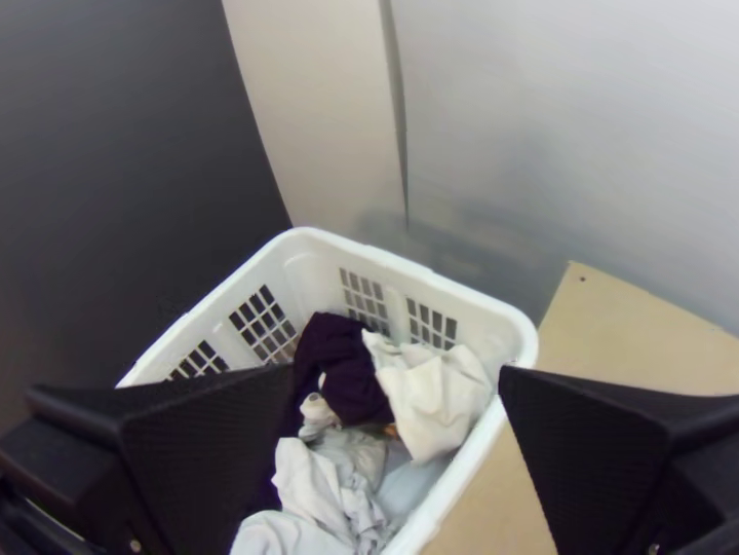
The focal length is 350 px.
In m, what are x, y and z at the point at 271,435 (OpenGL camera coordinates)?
(-0.029, -0.045, -0.092)

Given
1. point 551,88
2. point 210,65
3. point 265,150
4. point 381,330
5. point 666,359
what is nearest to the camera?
point 666,359

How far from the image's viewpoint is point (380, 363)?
413 mm

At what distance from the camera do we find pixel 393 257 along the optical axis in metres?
0.470

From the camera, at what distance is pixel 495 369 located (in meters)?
0.385

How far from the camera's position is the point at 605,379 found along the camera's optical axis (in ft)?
0.963

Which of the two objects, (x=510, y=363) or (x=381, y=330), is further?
(x=381, y=330)

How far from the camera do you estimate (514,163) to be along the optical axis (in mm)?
530

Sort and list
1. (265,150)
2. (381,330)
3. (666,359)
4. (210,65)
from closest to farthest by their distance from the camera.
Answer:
(666,359), (381,330), (210,65), (265,150)

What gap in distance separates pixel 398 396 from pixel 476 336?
0.118m

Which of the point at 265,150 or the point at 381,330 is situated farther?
the point at 265,150

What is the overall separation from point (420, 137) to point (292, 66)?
39.5 cm

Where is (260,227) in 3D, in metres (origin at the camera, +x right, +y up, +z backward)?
(-0.376, 0.171, -1.169)

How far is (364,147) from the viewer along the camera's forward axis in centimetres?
76.4

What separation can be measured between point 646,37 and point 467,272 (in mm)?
606

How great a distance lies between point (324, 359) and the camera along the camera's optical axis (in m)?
0.463

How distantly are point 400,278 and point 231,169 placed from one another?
78.8 cm

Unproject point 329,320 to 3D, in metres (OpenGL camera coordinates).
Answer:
(-0.059, -0.063, -0.519)

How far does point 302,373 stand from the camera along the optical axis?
0.471 m

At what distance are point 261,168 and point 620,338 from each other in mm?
1067

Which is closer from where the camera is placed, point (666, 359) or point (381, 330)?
point (666, 359)

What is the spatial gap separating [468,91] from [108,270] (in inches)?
39.60

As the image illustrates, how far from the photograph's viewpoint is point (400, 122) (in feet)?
2.127
